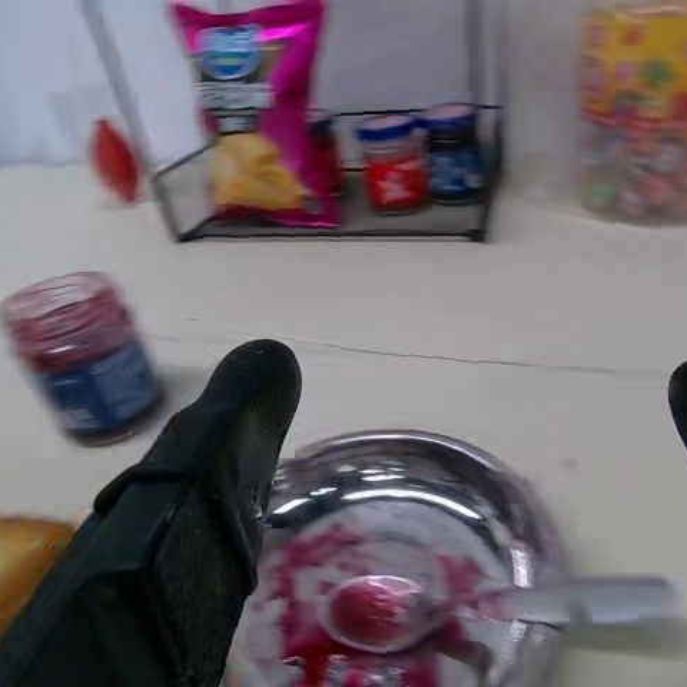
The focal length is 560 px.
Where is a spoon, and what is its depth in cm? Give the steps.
Pixel: (377, 614)
Opposite edges: (318, 614), (679, 614)
Apparent size = 679 - 318 = 361 px
True size: about 12.9 cm
Depth = focal length * true size / apparent size = 560 * 12.9 / 361 = 20.0 cm
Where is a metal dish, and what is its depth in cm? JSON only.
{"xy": [427, 500], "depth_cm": 23.8}
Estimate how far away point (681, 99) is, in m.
0.41
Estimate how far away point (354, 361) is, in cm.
35.4
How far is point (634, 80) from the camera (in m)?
0.42
